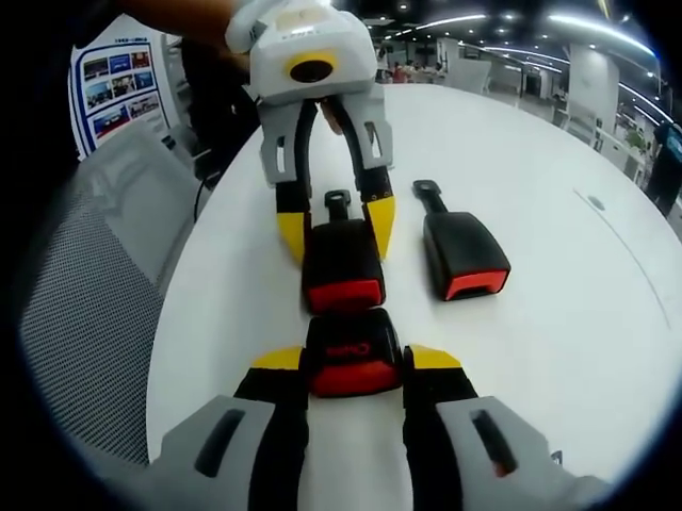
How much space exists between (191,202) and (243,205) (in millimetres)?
115

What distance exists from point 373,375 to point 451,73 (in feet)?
6.195

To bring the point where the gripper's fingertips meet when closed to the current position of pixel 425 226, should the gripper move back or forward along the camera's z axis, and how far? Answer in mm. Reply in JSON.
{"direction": "forward", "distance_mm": 47}

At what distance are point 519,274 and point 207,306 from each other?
0.271 meters

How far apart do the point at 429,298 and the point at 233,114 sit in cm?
109.8

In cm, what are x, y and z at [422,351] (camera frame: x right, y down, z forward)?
(3.8, 5.0, 10.0)

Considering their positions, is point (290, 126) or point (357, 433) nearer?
point (357, 433)

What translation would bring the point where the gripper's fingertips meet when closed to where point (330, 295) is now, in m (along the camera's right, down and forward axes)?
(-0.014, -0.036, 0.007)

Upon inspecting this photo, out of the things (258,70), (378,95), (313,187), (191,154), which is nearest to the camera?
(258,70)

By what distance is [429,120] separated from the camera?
1.511 feet

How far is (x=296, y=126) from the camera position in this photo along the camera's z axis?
5.68 inches

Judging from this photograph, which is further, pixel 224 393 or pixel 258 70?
pixel 224 393

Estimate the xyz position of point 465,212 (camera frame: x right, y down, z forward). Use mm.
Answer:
(102, -34, 173)

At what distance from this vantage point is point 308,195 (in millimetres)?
168

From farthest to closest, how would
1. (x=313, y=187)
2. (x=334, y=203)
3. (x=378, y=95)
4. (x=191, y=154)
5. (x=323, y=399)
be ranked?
(x=191, y=154) > (x=313, y=187) > (x=334, y=203) > (x=378, y=95) > (x=323, y=399)

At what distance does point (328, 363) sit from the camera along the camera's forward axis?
0.102m

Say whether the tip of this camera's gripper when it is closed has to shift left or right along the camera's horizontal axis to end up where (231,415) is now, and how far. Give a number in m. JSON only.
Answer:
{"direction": "left", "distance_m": 0.040}

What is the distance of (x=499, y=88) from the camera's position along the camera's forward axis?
3.271 meters

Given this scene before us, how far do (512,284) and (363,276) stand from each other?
12.3 centimetres

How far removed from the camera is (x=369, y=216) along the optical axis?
0.171 m

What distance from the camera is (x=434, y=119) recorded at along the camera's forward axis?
46.9cm

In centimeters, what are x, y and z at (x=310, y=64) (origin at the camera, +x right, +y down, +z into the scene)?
(-1.9, -9.7, 8.6)

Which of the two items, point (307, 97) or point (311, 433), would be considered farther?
point (307, 97)

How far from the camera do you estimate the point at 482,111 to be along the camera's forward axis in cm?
57.8

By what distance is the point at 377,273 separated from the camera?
0.451 ft

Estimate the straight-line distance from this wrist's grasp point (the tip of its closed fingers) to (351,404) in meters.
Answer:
0.031

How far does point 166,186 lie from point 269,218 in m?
0.194
